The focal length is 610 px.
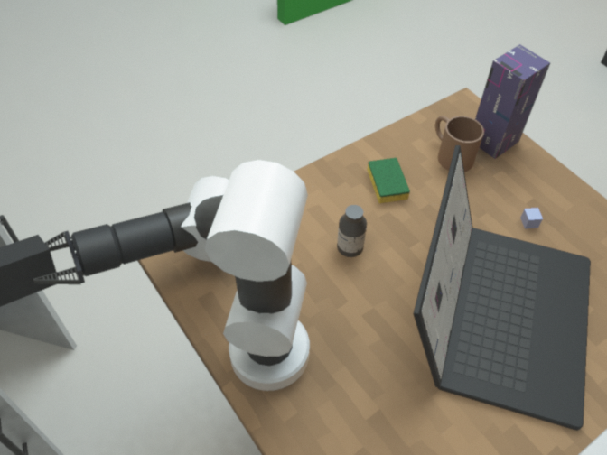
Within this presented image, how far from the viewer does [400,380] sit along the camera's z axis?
93.0cm

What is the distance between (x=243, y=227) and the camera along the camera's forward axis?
2.056ft

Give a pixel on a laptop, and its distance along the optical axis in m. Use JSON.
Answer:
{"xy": [503, 315], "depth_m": 0.985}

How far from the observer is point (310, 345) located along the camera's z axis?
3.170 ft

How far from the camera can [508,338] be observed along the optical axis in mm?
961

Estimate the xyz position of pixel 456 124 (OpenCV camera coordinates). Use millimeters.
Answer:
(302, -204, 1188)

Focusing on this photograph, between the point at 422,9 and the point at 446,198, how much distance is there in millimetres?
1947

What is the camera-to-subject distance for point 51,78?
7.477 ft

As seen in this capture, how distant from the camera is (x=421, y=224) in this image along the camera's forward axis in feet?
3.664

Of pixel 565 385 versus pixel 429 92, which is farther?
pixel 429 92

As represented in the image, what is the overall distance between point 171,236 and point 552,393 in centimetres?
62.4

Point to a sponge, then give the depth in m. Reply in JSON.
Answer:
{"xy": [387, 180], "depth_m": 1.149}

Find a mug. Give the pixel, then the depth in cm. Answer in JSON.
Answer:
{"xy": [462, 133], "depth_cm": 120.5}

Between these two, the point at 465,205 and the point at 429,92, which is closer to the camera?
the point at 465,205

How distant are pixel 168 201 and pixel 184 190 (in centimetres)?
6.6

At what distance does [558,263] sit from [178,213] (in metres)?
0.655

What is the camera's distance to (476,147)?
3.779 ft

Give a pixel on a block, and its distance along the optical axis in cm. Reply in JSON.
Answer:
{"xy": [531, 218], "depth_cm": 109.4}

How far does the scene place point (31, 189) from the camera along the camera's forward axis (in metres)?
1.952

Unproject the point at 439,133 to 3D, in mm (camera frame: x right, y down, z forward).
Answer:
(276, -192, 1225)

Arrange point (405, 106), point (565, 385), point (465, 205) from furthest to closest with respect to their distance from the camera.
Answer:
point (405, 106)
point (465, 205)
point (565, 385)
